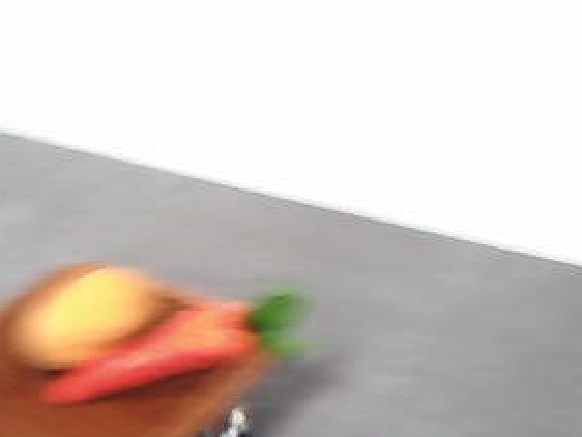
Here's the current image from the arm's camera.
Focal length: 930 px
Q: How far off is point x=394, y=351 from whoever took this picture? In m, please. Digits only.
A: 0.702
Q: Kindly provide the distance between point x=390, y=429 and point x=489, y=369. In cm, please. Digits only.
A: 10.0
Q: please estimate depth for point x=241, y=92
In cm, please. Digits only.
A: 88.7
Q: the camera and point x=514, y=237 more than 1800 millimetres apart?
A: no
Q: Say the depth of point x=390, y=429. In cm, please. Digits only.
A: 62.7
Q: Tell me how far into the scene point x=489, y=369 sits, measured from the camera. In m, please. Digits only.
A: 0.682
